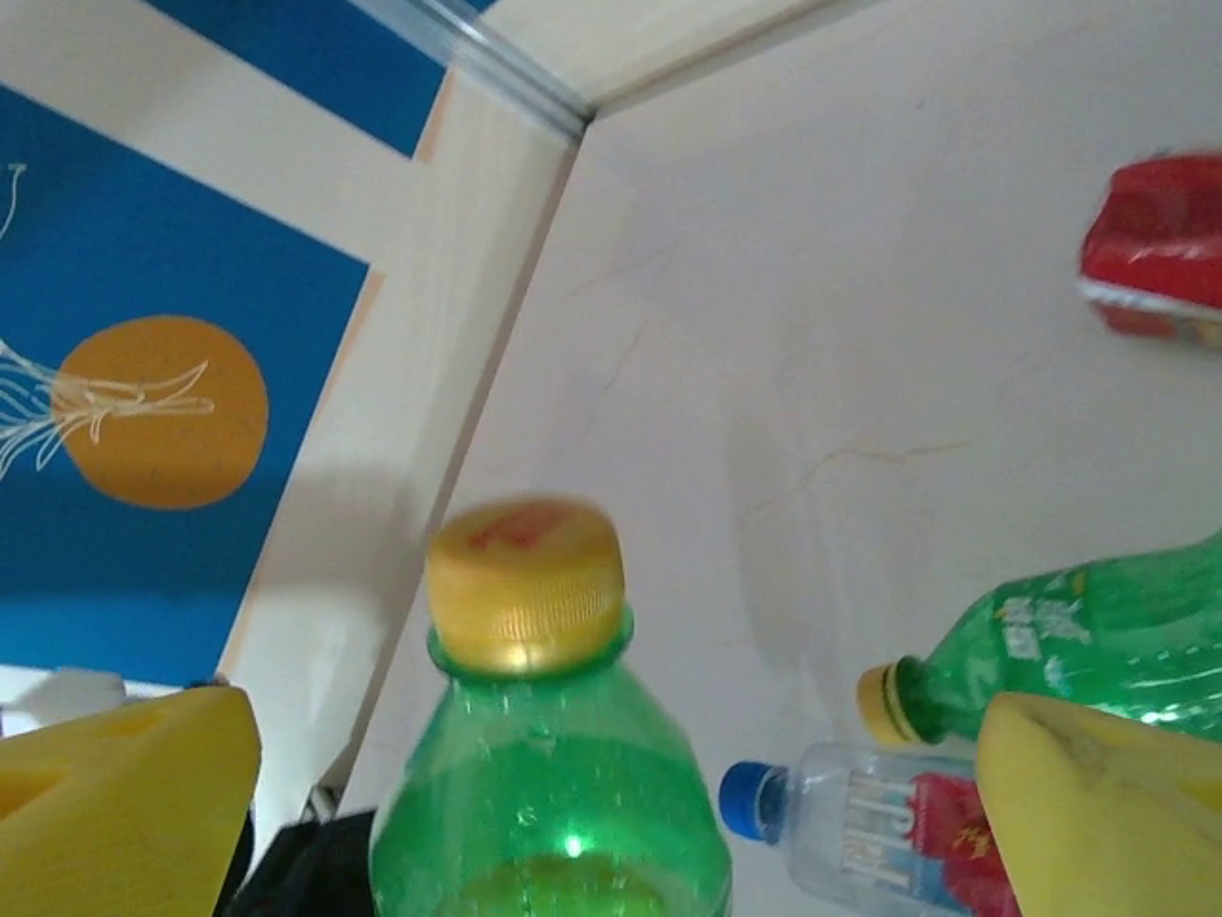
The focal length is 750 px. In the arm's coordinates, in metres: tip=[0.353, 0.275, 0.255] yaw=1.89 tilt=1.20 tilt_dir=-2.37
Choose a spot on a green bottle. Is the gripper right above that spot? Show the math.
Green bottle: at (554, 793)
Spot straight below the gripper: (1190, 830)
Gap right in the picture ≈ -0.020 m
Gap up in the picture ≈ -0.006 m (measured in the arm's xy plane; from this camera angle, the point appears above the landing spot)
Picture right, in the arm's axes = (cos(yaw), sin(yaw)) = (cos(1.89), sin(1.89)) = (-0.314, 0.949)
Picture up, in the arm's axes = (-sin(yaw), cos(yaw)) = (-0.949, -0.314)
Move = gap right × picture right + gap up × picture up = -0.020 × (-0.314, 0.949) + (-0.006) × (-0.949, -0.314) = (0.012, -0.017) m
Goal = tip + move = (0.353, 0.275) + (0.012, -0.017) = (0.365, 0.258) m
Distance to move = √(0.012² + (-0.017)²) = 0.021 m
Lined up (within 0.02 m)? 0.021 ≥ 0.02, so no
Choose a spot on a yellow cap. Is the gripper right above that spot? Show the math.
Yellow cap: at (881, 705)
Spot straight below the gripper: (1190, 830)
Gap right in the picture ≈ -0.073 m
Gap up in the picture ≈ 0.043 m
Picture right, in the arm's axes = (cos(yaw), sin(yaw)) = (cos(1.89), sin(1.89)) = (-0.314, 0.949)
Picture up, in the arm's axes = (-sin(yaw), cos(yaw)) = (-0.949, -0.314)
Move = gap right × picture right + gap up × picture up = -0.073 × (-0.314, 0.949) + 0.043 × (-0.949, -0.314) = (-0.018, -0.083) m
Goal = tip + move = (0.353, 0.275) + (-0.018, -0.083) = (0.335, 0.192) m
Distance to move = √((-0.018)² + (-0.083)²) = 0.085 m
Lined up (within 0.02 m)? 0.085 ≥ 0.02, so no
